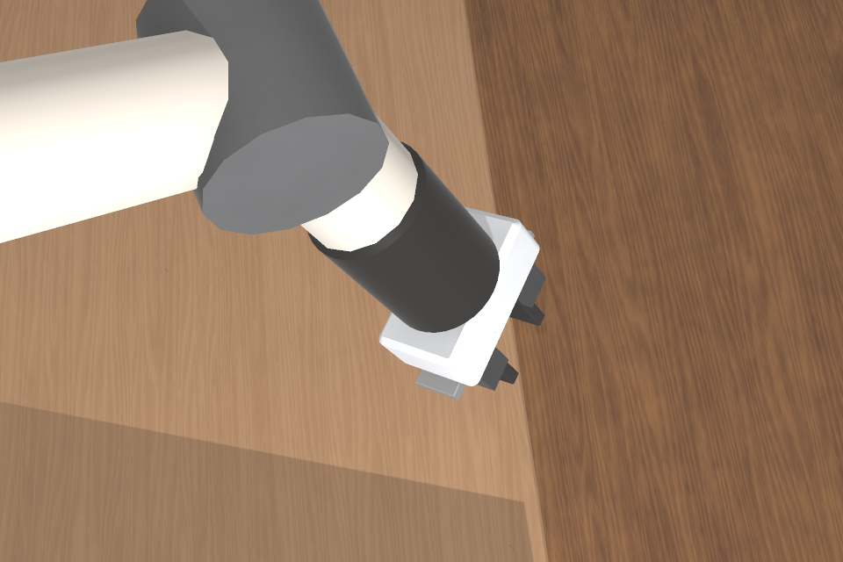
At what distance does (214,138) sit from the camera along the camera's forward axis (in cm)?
32.2

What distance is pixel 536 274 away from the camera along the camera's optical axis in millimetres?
507

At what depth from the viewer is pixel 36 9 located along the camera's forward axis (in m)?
0.983

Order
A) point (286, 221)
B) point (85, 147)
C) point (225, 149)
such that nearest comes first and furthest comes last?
point (85, 147)
point (225, 149)
point (286, 221)

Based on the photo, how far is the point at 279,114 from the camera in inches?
12.49

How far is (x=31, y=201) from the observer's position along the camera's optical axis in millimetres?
291

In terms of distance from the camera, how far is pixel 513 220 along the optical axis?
18.70 inches

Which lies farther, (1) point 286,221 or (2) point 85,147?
(1) point 286,221

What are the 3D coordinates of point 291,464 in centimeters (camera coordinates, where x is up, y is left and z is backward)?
(-14.2, 10.1, -80.6)

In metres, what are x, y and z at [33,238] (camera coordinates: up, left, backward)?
(0.036, 0.329, -0.886)

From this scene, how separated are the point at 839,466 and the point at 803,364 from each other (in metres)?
0.151

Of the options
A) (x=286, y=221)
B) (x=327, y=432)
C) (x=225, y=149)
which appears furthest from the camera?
(x=327, y=432)

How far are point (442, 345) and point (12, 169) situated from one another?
22.3 cm

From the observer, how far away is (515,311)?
0.528 meters

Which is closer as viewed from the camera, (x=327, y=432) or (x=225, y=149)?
(x=225, y=149)

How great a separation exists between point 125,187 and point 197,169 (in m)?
0.024

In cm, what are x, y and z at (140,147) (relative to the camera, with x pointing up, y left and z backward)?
(3.9, 8.3, -30.6)

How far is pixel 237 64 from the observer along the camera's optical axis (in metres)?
0.325

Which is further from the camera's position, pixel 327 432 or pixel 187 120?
pixel 327 432

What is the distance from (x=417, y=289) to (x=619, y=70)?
1358mm

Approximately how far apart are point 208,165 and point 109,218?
23.76 inches

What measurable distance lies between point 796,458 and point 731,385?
13.0 cm

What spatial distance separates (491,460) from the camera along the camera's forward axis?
0.807m
